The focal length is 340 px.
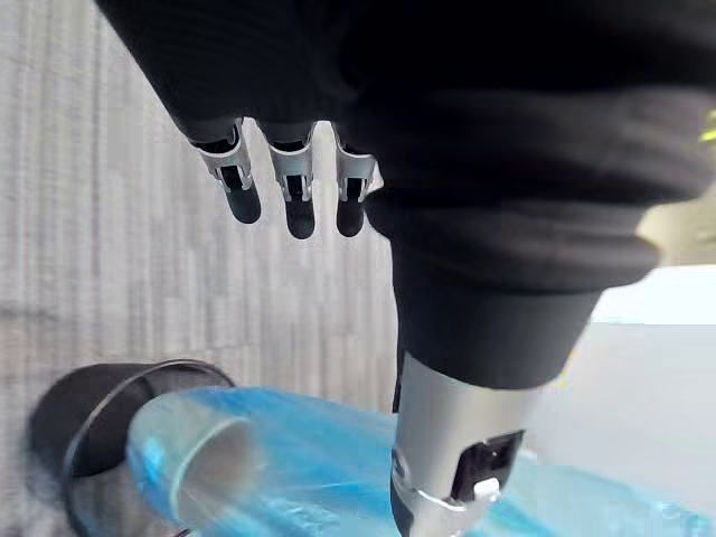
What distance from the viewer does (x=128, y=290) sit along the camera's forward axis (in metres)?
0.53

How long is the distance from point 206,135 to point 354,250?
34.91 inches

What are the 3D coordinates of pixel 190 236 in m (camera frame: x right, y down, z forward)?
(-0.315, -0.076, 0.608)

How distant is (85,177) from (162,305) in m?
0.22

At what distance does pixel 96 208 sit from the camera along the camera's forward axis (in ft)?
1.65

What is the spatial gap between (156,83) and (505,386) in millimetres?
99

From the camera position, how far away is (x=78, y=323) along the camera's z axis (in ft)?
1.59

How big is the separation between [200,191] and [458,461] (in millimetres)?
668

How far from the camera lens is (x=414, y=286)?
61 millimetres

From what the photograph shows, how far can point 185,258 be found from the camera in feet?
1.97

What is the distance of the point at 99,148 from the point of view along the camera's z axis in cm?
51.0

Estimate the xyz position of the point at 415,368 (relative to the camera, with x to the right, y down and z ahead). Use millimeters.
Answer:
(10, 18, 67)

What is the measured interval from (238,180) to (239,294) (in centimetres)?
56.2

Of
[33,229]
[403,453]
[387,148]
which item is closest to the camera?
[387,148]

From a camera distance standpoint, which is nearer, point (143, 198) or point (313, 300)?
point (143, 198)

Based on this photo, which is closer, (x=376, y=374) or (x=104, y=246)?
(x=104, y=246)

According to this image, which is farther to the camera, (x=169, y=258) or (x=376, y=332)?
(x=376, y=332)

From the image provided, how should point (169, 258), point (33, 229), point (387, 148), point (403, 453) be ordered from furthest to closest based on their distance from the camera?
point (169, 258), point (33, 229), point (403, 453), point (387, 148)

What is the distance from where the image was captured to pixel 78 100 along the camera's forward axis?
19.50 inches

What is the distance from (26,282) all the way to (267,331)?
0.39 meters

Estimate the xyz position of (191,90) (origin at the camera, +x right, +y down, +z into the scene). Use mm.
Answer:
(-41, -44, 79)

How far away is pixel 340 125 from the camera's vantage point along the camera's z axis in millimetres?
69

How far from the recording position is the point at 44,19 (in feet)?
1.53
